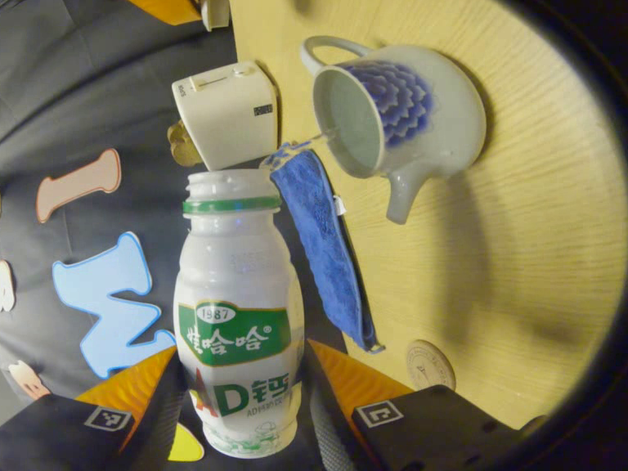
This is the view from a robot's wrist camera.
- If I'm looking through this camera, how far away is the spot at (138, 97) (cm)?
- 48.9cm.
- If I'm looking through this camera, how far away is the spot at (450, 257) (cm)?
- 19.4cm.
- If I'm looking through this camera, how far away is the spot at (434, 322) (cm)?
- 22.8cm.
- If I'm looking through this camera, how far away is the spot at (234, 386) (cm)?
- 9.1cm.
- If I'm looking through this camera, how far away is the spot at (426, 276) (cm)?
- 23.2cm.
